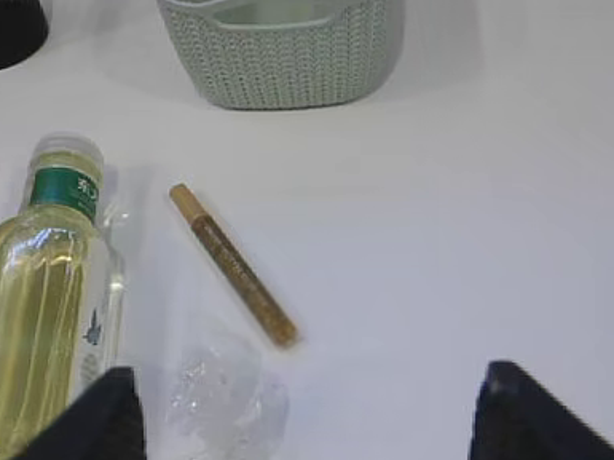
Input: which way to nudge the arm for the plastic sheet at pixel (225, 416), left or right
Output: Going by the photo, left.
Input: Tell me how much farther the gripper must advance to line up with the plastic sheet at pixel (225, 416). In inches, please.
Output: Roughly 8.2 inches ahead of the tips.
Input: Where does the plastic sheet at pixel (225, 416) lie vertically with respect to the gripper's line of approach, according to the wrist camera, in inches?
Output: Just 6.7 inches down.
